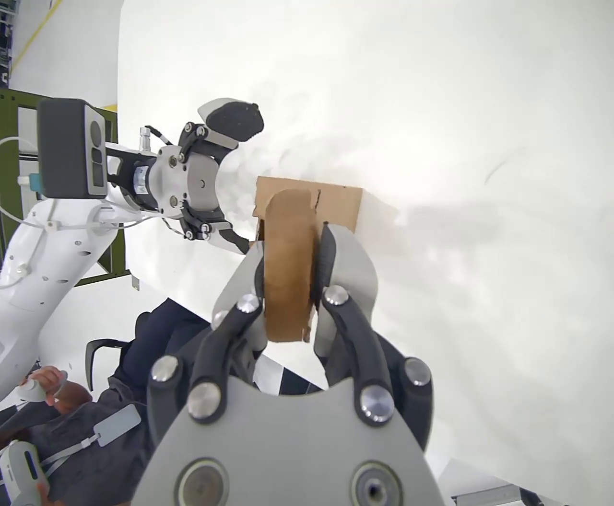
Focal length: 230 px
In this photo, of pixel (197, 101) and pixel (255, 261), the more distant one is pixel (197, 101).
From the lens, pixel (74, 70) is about 70.4 in away.
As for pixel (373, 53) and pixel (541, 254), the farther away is pixel (373, 53).
